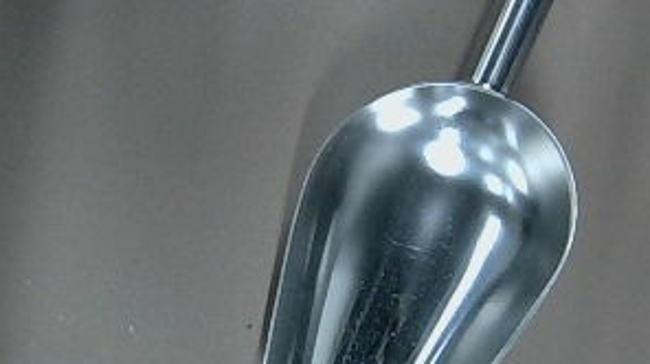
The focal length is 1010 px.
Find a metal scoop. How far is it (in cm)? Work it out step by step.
Position in the image: (429, 246)
Edge pixels: (392, 92), (573, 216)
Apparent span = sqrt((573 - 392)^2 + (216 - 92)^2) = 219 px
Physical span ≈ 7.8 cm
Depth = focal length * physical span / apparent span = 1010 * 7.8 / 219 = 36.0 cm
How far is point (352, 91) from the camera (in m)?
0.393
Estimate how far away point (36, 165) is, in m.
0.386
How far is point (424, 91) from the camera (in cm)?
35.0
